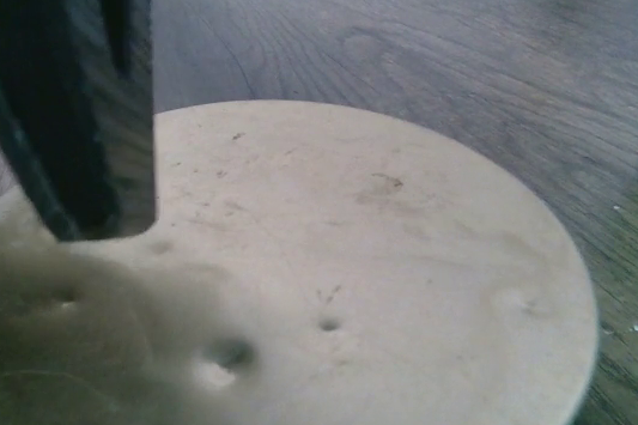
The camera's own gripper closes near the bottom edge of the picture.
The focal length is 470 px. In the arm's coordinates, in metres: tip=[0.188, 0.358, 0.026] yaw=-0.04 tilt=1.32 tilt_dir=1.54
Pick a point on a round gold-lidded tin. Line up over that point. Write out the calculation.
Round gold-lidded tin: pixel (344, 341)
Where the gripper would land: (265, 417)
Gap right in the picture ≈ 0.012 m
Gap up in the picture ≈ -0.017 m, ignoring height (the point only appears above the landing spot because of the viewpoint)
Picture right, in the arm's axes = (cos(yaw), sin(yaw)) = (cos(-0.04), sin(-0.04)) = (0.999, -0.040)
Picture up, in the arm's axes = (-sin(yaw), cos(yaw)) = (0.040, 0.999)
Move = gap right × picture right + gap up × picture up = 0.012 × (0.999, -0.040) + (-0.017) × (0.040, 0.999) = (0.011, -0.017) m
Target = tip + move = (0.188, 0.358) + (0.011, -0.017) = (0.199, 0.341) m
Length of the move = √(0.011² + (-0.017)²) = 0.02025 m
Lined up to begin with (within 0.02 m)? 0.02025 ≥ 0.02, so no
